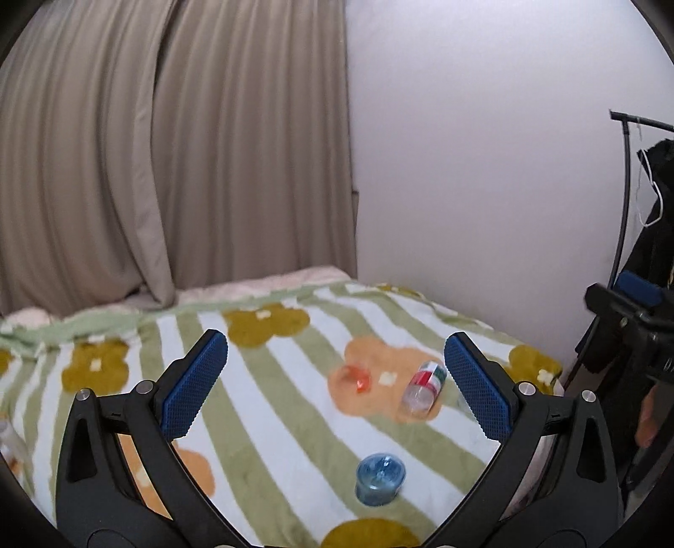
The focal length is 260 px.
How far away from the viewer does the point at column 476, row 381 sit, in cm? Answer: 7.8 centimeters
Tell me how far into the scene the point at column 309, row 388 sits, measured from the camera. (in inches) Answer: 20.1 inches
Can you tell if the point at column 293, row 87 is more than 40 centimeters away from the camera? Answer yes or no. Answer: Yes
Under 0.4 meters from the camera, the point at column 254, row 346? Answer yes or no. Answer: No
